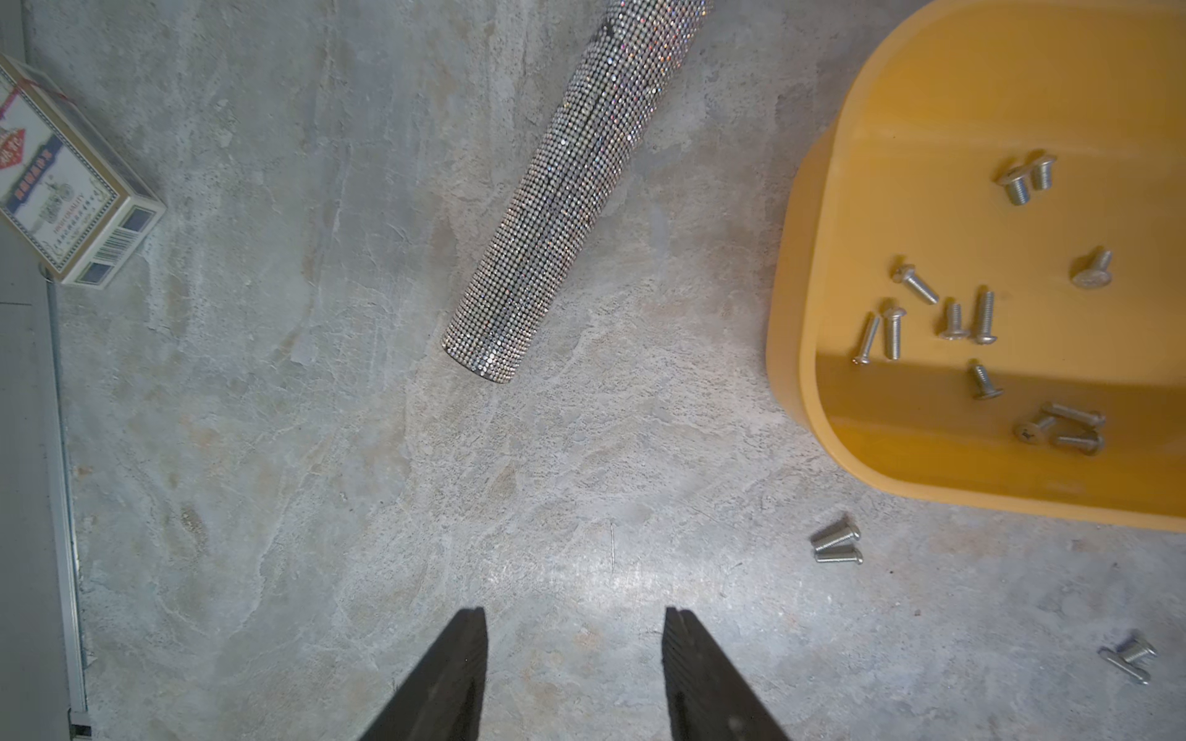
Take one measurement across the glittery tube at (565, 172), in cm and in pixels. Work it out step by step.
Actual size ≈ 3.5 cm
Opposite edges: (534, 155), (608, 195)
Size in the image = √((608 - 534)² + (195 - 155)²) = 84 px
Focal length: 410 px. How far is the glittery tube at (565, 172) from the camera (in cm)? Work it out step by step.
Distance = focal length × actual size / size in the image = 410 × 3.5 / 84 = 17.1 cm
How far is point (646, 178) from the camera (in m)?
0.207
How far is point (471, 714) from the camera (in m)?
0.082
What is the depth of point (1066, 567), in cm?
21.8
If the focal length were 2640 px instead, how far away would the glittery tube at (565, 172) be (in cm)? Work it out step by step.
Distance = focal length × actual size / size in the image = 2640 × 3.5 / 84 = 110.0 cm
